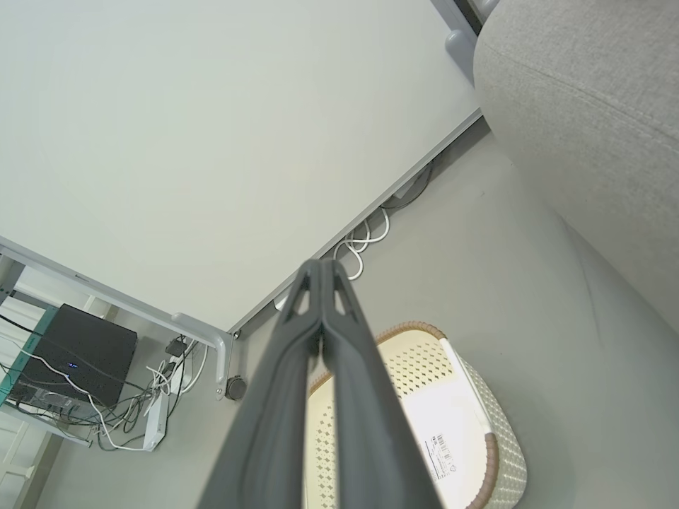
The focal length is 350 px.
(1) What distance is the basket at (440,418) from the camera at? Report lengths in cm. Tell me briefly.
Solution: 52.6 cm, roughly.
(2) Where along the depth axis is pixel (39,415), counting from the camera? Report lengths in cm. Tell me briefly.
Solution: The depth is 163.6 cm.
(3) Which is farther out, pixel (583,76) or pixel (174,391)? Tell me briefly.
Solution: Pixel (174,391) is the farther one.
(4) From the camera's point of view, is pixel (202,307) or pixel (340,141) farther away? Tell me briefly.
Solution: Pixel (202,307) is further.
(5) Please report the distance between the lens and pixel (237,272). Report lengths in cm. Tell me briefly.
Solution: 90.9 cm from the camera.
(6) How far is it from pixel (39,415) over to the basket at (440,418)? Report lengths in cm. Tell me briefly.
Solution: Roughly 210.0 cm.
(7) Camera-to-pixel (85,148) range? Report lengths in cm. Tell me briefly.
Solution: Estimated at 64.8 cm.
